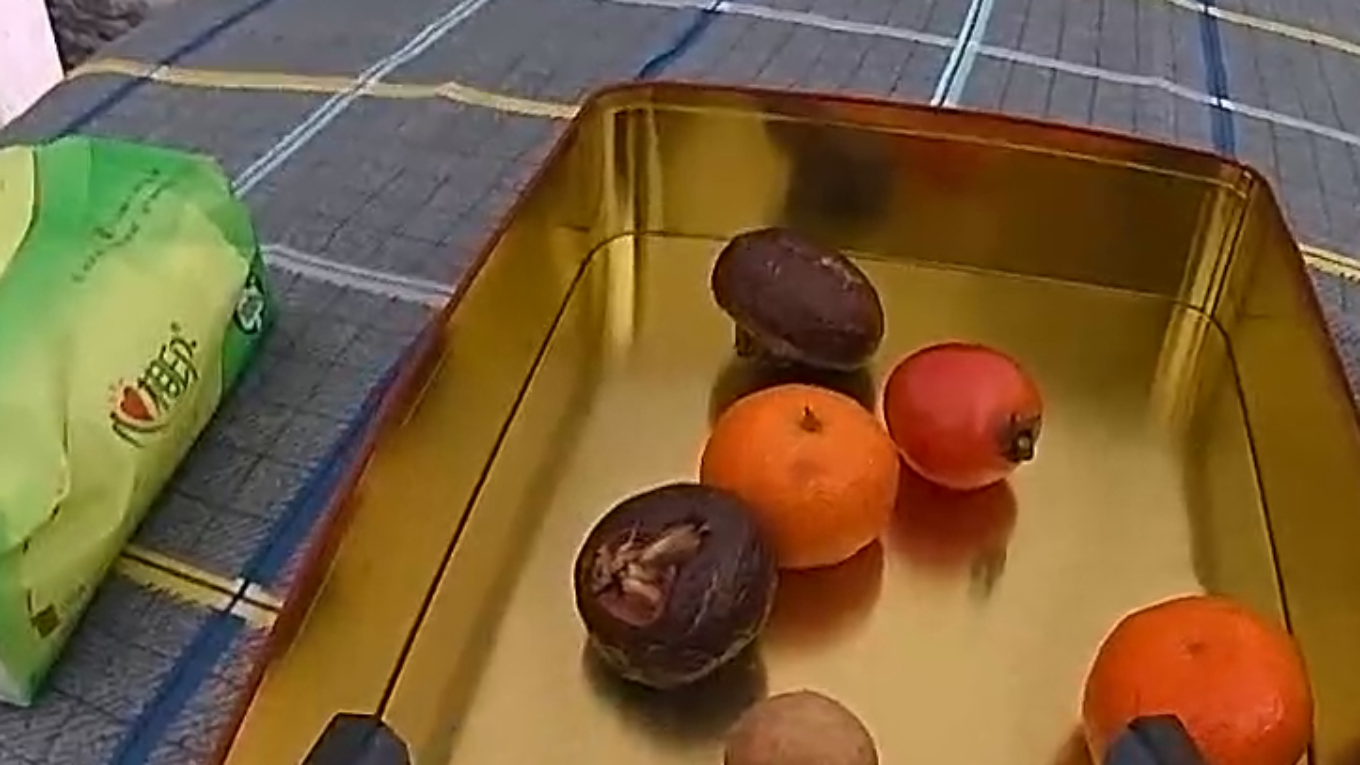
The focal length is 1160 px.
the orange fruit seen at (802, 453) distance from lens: 0.217 meters
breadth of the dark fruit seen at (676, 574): 0.035 meters
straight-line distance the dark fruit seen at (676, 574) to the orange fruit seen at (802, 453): 0.036 meters
